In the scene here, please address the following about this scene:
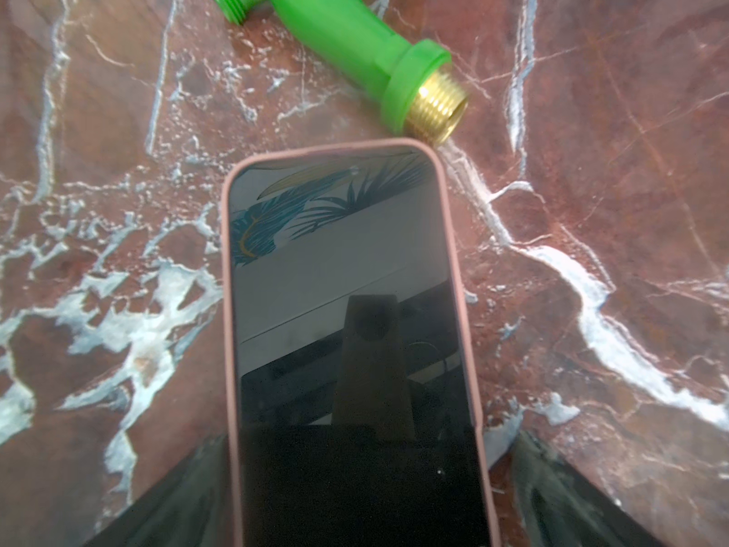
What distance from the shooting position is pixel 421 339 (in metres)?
0.096

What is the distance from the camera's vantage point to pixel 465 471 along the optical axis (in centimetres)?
8.8

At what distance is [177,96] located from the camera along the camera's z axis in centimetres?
12.1

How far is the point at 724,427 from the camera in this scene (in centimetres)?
9.9

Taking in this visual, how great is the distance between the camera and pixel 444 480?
8.8 cm

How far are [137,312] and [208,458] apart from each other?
0.184 ft

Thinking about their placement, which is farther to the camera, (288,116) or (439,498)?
(288,116)

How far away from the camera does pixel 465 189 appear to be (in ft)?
0.372

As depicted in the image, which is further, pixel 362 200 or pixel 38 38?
pixel 38 38

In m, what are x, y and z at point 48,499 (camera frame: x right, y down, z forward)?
(-0.101, 0.068, 0.100)

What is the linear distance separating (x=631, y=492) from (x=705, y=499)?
2.3cm

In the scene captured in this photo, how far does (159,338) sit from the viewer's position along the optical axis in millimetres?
107

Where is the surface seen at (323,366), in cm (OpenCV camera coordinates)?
(-1.3, 2.7, 9.5)

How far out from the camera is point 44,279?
11.1cm

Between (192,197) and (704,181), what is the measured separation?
19.2cm

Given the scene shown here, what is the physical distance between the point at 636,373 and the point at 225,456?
0.136m

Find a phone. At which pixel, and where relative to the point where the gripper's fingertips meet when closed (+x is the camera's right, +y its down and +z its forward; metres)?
[350,303], offset (-0.006, -0.041, 0.003)

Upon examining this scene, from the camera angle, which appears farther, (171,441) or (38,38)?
(38,38)
